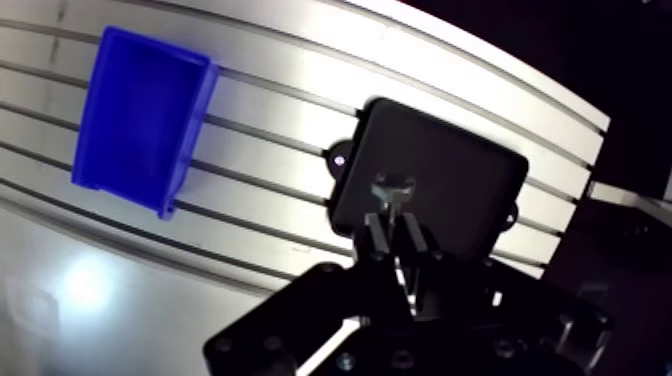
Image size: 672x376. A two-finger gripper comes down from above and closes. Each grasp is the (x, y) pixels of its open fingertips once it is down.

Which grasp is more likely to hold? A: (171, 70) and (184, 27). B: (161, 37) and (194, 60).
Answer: A

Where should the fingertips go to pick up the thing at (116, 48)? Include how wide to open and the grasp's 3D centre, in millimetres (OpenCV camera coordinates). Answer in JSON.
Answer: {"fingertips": [[81, 97], [122, 120]], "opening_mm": 52, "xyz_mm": [-208, -79, 314]}

